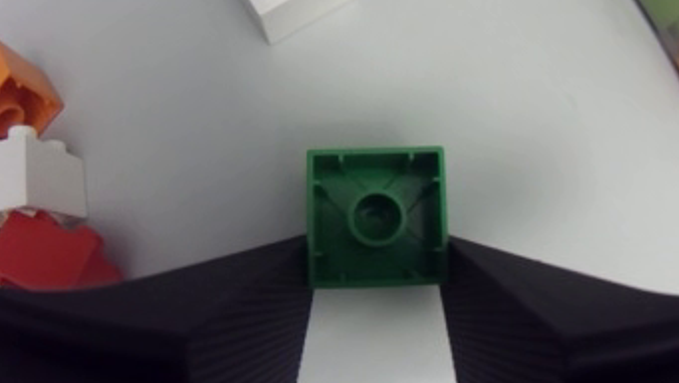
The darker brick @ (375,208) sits 0.105 m from the camera.
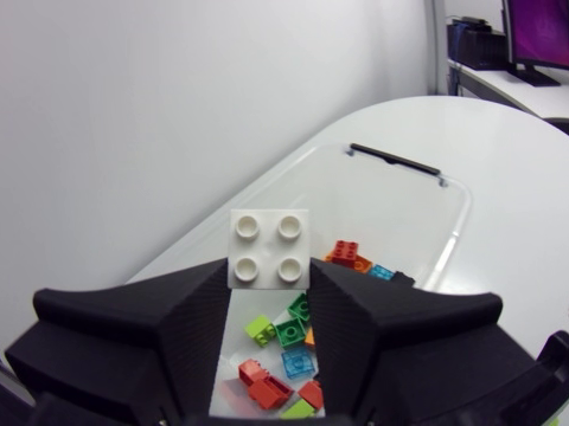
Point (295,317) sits 0.322 m from the camera.
